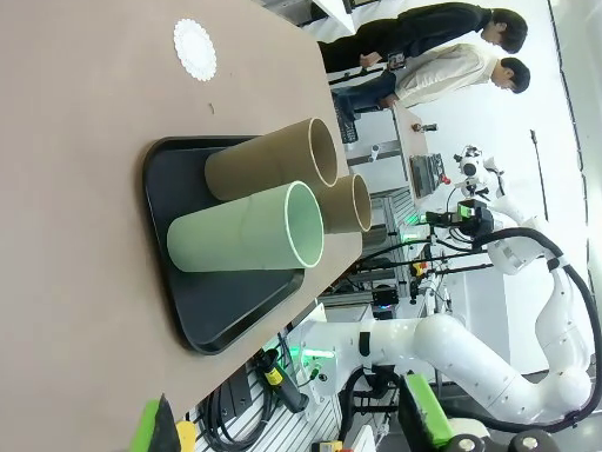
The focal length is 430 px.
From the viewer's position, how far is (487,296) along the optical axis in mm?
2181

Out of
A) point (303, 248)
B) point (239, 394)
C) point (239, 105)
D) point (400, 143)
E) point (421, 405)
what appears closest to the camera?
point (421, 405)

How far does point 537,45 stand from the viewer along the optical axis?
2.326 meters

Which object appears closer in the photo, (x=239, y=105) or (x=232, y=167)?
(x=232, y=167)

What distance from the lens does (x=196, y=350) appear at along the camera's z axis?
0.457 meters

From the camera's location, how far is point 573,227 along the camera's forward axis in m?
2.644

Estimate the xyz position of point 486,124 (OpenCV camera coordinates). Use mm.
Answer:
(1209, -668, 2567)

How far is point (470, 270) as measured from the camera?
2247 mm

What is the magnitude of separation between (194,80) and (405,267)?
1817mm

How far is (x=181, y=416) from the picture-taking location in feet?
1.411

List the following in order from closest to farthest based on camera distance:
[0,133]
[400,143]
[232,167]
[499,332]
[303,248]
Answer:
[0,133] → [303,248] → [232,167] → [400,143] → [499,332]

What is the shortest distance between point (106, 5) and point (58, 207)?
0.240 meters

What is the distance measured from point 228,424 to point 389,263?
5.216ft

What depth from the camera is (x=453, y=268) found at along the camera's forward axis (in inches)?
88.90

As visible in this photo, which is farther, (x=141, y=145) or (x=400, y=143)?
(x=400, y=143)

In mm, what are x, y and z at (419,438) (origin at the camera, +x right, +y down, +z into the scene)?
(32, 57, 102)

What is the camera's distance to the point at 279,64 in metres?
0.792

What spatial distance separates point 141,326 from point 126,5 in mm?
365

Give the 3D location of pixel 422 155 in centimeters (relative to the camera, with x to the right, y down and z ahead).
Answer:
(63.1, -36.4, 214.0)

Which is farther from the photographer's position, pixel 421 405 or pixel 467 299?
pixel 467 299

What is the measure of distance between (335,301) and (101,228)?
6.652 feet

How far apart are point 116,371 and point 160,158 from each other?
0.237m

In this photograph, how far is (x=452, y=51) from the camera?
6.399 ft
